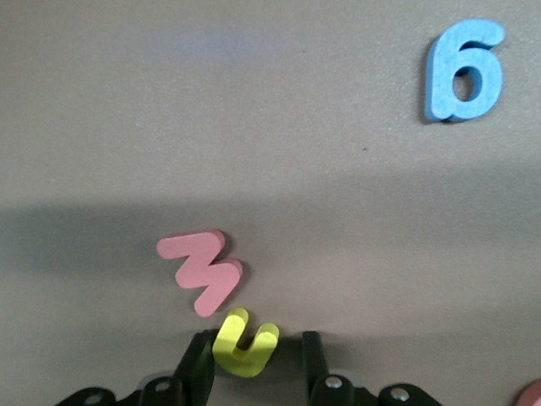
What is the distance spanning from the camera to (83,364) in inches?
6.61

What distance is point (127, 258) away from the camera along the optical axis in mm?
159

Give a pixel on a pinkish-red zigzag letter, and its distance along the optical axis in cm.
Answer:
(202,269), 14.7 cm

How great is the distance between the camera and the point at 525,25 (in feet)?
0.42

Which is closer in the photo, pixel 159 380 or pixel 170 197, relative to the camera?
pixel 159 380

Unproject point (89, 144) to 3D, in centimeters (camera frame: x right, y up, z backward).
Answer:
(-7.4, 2.4, -15.4)

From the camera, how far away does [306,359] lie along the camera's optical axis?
0.13m

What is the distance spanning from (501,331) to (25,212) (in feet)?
0.67

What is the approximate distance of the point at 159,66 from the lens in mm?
146

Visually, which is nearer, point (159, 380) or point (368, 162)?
point (159, 380)

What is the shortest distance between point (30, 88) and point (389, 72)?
143mm

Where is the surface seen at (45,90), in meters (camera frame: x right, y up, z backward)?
(-0.091, 0.045, -0.153)

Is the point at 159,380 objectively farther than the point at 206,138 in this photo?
No

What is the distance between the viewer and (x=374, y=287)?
14.7 cm

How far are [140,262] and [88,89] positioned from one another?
7.3cm

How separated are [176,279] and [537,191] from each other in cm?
14.3

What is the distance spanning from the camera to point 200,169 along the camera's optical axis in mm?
150

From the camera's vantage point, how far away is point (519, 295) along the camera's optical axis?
0.14 metres
